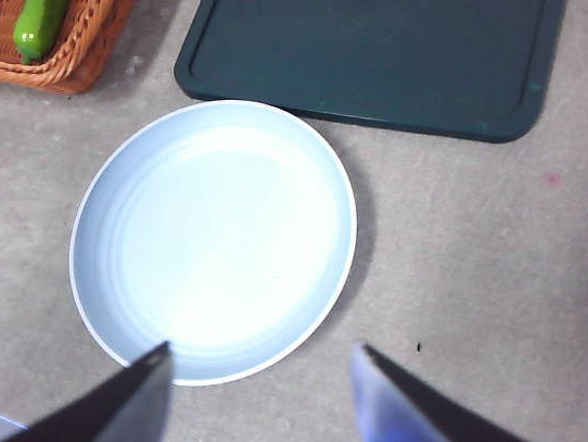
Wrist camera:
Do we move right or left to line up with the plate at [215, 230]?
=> left
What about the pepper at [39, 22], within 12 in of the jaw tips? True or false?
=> false
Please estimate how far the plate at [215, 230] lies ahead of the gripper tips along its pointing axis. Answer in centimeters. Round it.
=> 23
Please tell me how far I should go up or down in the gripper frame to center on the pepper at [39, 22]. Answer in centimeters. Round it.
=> 11 up
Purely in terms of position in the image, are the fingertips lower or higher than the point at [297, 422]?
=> higher
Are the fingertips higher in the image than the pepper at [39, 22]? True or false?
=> false
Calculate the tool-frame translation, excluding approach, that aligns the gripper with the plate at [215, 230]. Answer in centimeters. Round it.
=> 3 left; 3 down
